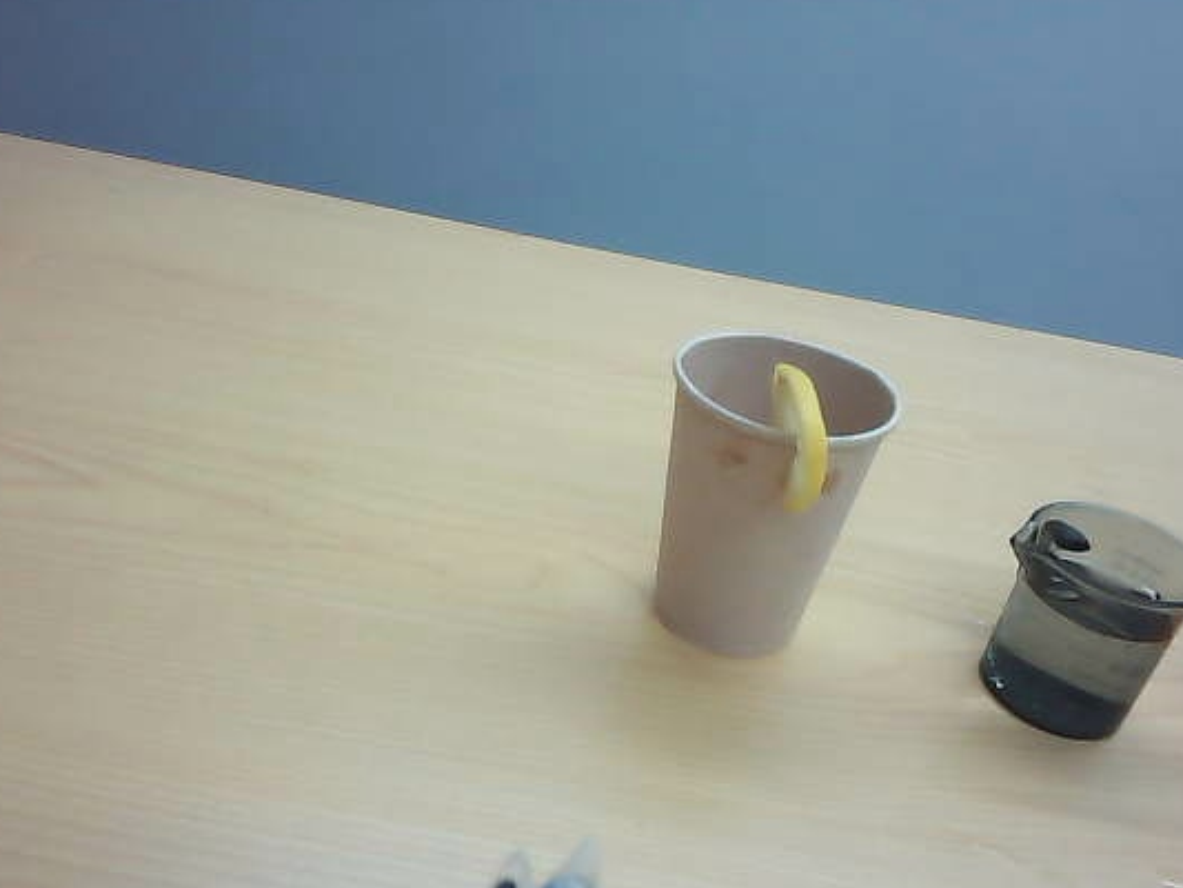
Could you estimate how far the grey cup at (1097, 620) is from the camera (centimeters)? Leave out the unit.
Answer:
31.8
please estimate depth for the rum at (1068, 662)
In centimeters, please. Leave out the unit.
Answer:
32.9
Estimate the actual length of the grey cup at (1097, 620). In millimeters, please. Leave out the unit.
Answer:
84
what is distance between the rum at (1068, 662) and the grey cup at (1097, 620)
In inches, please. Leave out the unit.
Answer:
0.7
